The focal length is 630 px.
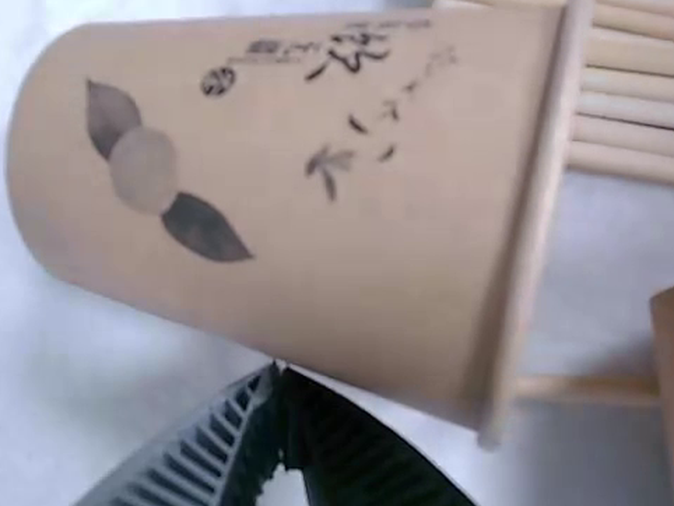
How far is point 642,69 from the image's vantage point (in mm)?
138

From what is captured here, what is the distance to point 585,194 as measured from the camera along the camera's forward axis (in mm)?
137

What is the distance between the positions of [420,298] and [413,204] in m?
0.012

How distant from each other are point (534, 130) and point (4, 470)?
12.8 centimetres

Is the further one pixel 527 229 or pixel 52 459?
pixel 52 459

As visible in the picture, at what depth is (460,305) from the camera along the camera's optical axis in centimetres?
8.1

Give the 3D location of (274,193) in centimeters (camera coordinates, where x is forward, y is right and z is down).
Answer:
(8.7, -0.9, -0.8)

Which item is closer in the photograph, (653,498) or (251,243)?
(251,243)

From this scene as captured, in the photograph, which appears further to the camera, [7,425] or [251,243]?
[7,425]

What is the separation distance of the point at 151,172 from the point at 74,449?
7.3 cm

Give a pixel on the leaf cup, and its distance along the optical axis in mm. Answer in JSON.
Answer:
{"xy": [287, 208], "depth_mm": 87}

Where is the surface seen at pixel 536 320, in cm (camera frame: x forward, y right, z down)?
(13.5, 4.1, 1.4)

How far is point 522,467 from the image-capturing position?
13.2 centimetres

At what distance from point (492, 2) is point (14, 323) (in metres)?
0.127

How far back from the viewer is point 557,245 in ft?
0.449

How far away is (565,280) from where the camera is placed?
136 millimetres

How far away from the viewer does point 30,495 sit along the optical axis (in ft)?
0.441

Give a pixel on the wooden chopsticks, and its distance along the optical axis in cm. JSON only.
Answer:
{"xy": [650, 111], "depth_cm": 13.7}

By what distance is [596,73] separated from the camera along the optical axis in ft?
0.454
